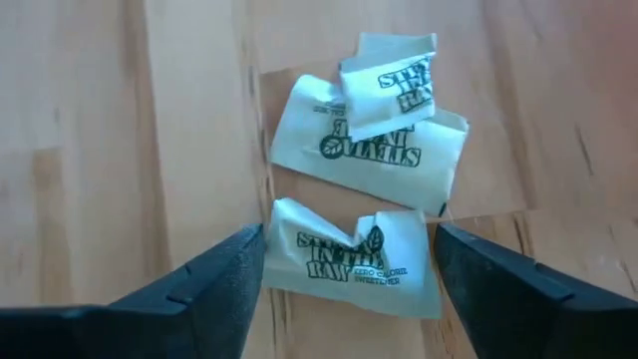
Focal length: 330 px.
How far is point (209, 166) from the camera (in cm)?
11.0
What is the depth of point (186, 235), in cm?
11.1
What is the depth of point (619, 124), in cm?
9.6
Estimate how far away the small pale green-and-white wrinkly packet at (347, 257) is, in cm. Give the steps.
Actual span: about 5.0 cm
Edges: (268, 249), (430, 266)
Apparent span = sqrt((430 - 268)^2 + (266 - 249)^2) = 163 px
Distance from the camera = focal length * actual span / apparent span = 330 * 5.0 / 163 = 10.1 cm
